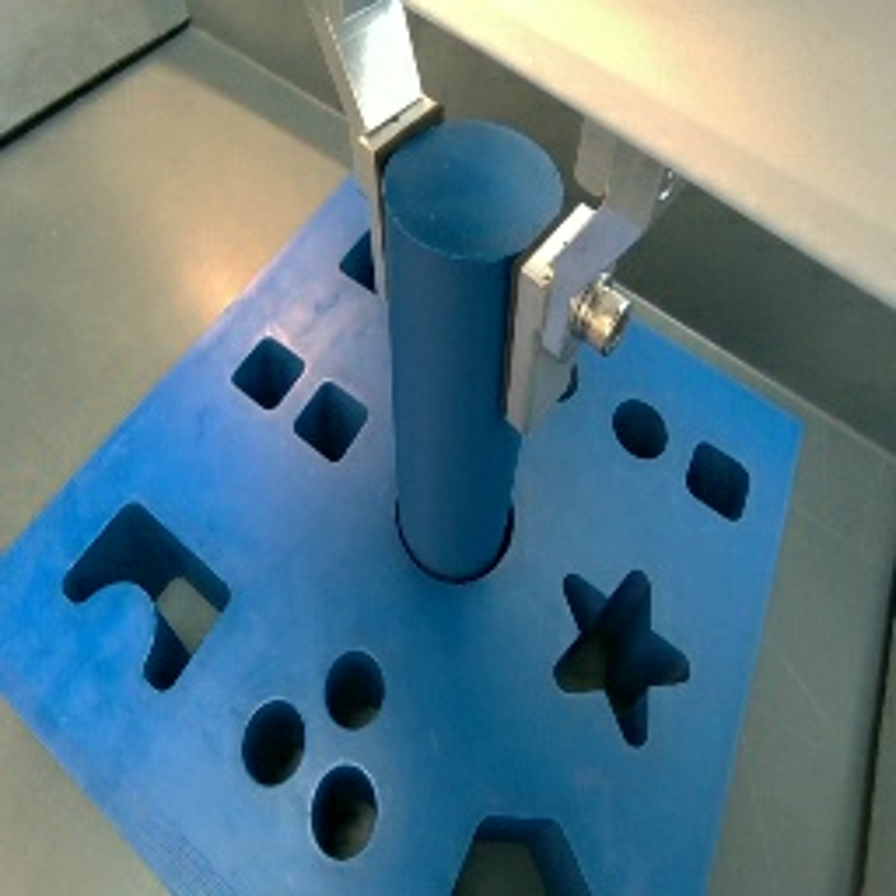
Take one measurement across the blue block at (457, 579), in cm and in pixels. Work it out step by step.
Actual size: about 24.7 cm
Edge pixels: (61, 496), (756, 642)
Size in the image = sqrt((756 - 61)^2 + (642 - 496)^2) = 710 px
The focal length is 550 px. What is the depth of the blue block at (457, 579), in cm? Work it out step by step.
Depth = focal length * actual size / size in the image = 550 * 24.7 / 710 = 19.1 cm
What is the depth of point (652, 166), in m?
0.093
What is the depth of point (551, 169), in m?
0.122
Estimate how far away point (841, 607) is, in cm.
24.9
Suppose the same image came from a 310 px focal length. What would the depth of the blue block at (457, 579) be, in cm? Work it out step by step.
Depth = focal length * actual size / size in the image = 310 * 24.7 / 710 = 10.8 cm
